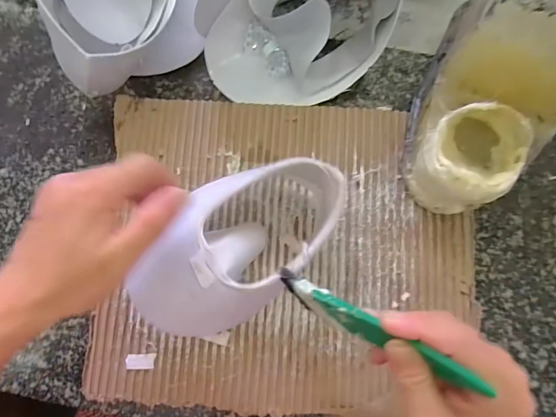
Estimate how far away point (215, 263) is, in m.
0.258
